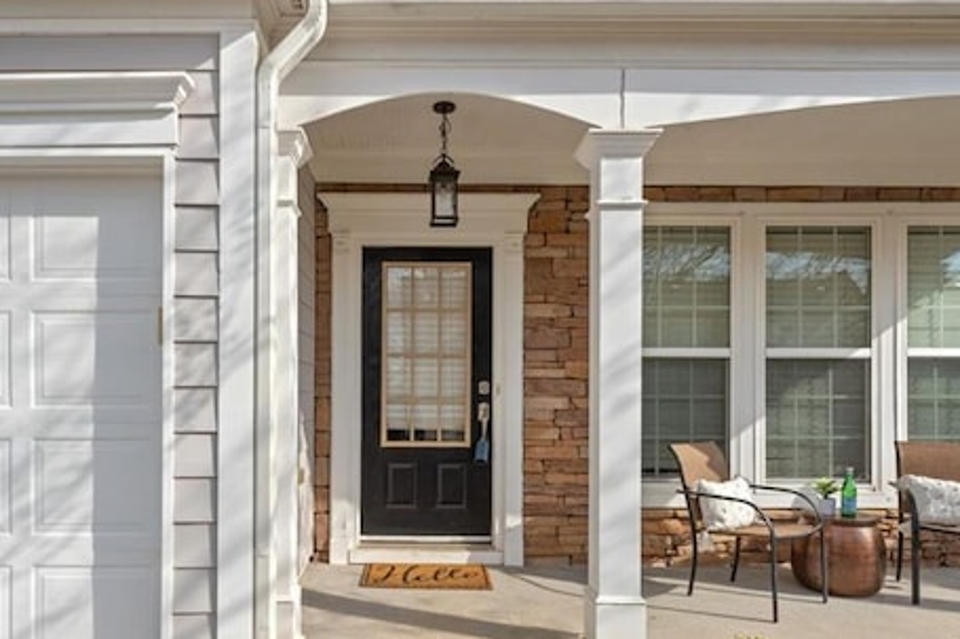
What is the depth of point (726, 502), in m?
3.816
